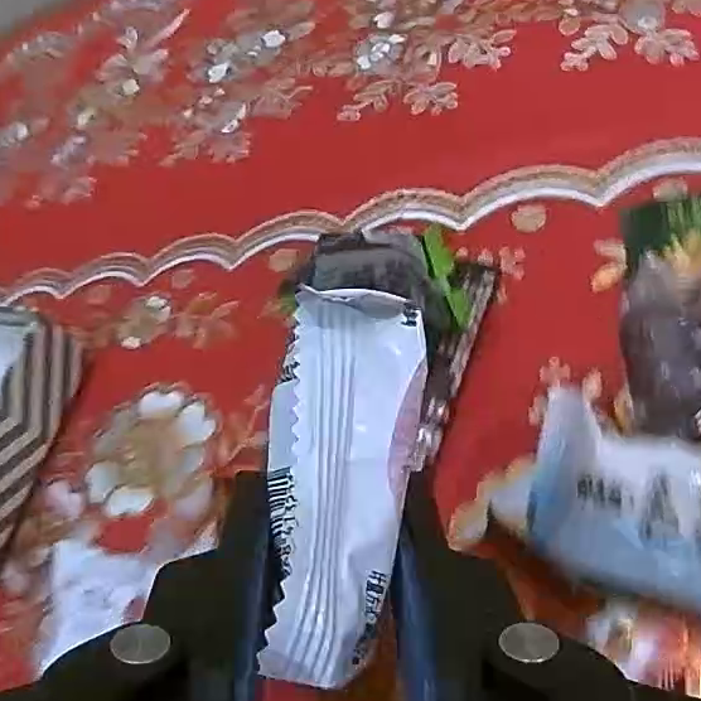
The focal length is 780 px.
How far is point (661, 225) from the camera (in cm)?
23.1
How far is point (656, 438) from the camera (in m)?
0.176
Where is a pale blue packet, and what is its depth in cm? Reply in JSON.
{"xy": [696, 527], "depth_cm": 15.6}
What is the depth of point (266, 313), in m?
0.298
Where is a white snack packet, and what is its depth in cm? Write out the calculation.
Pixel: (352, 380)
Endpoints: (296, 681), (367, 290)
Size in pixels = √((367 − 296)² + (681 − 290)²) = 397 px
Actual size ≈ 5.7 cm
Distance from the camera = focal length × actual size ÷ size in pixels = 780 × 5.7 ÷ 397 = 11.2 cm
